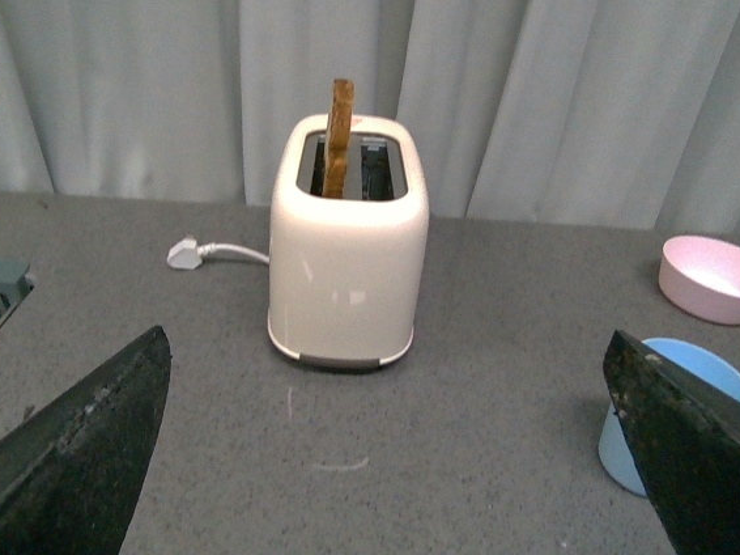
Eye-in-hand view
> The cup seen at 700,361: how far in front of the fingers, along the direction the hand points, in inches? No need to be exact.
9 in
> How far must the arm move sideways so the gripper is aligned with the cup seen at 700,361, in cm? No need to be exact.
27 cm to the right
